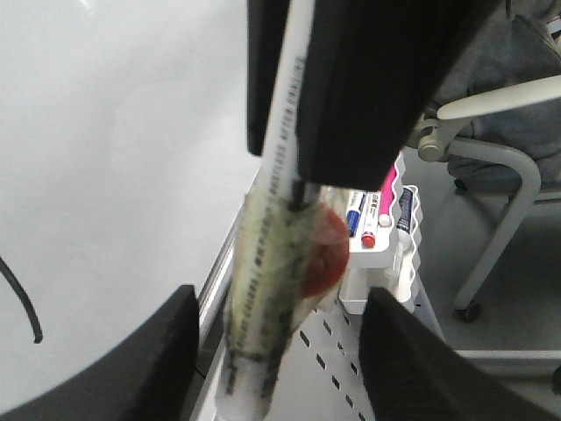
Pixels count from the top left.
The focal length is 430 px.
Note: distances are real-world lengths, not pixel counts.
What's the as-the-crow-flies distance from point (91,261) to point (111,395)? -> My estimate is 17.8 cm.
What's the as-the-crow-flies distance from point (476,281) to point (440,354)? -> My estimate is 103.2 cm.
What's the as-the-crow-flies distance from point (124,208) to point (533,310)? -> My estimate is 110.1 cm.
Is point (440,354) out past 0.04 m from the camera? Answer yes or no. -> yes
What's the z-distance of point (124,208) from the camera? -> Estimated at 25.1 cm.
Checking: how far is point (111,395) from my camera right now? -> Depth: 6.5 cm.
